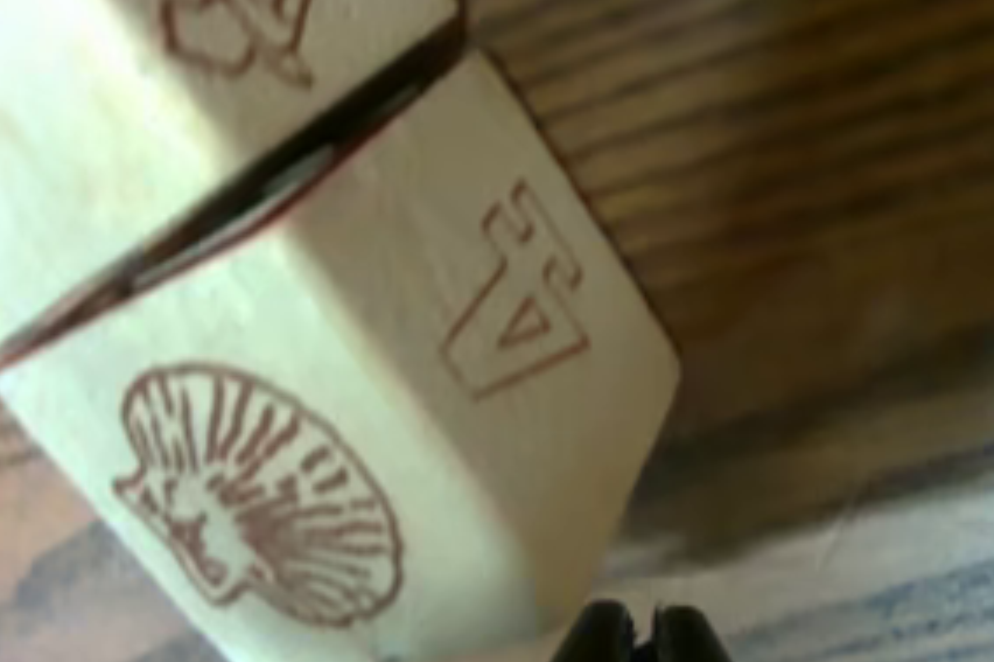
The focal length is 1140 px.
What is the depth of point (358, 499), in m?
0.07
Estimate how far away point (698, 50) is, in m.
0.08
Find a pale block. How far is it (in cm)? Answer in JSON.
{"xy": [348, 425], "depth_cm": 6.6}
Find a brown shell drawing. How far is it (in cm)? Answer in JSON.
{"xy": [253, 495], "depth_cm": 7.1}
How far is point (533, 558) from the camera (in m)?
0.07
